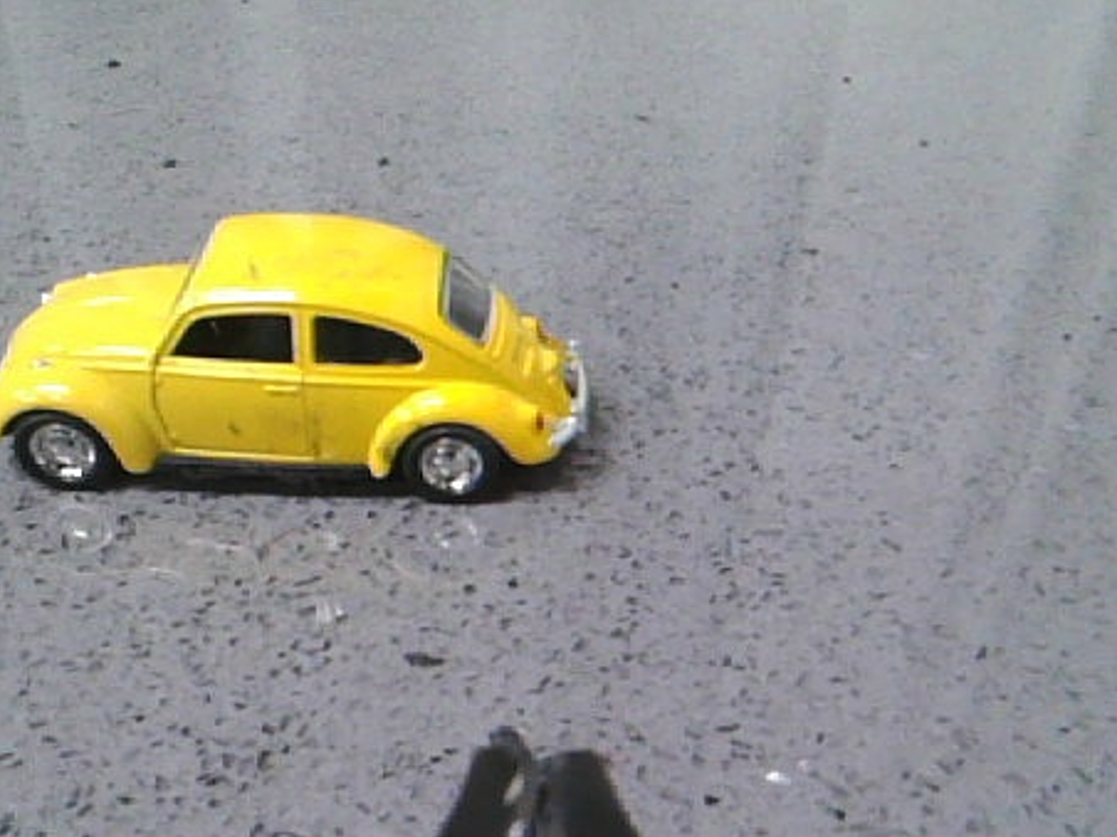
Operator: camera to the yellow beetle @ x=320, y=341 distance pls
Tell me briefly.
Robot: The camera is separated from the yellow beetle @ x=320, y=341 by 20.9 centimeters.
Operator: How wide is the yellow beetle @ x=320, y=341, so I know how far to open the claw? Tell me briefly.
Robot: The real-world width of the yellow beetle @ x=320, y=341 is close to 4.6 centimeters.
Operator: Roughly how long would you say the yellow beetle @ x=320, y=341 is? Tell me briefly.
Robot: In the real world, the longest dimension of the yellow beetle @ x=320, y=341 is about 10.5 centimeters.
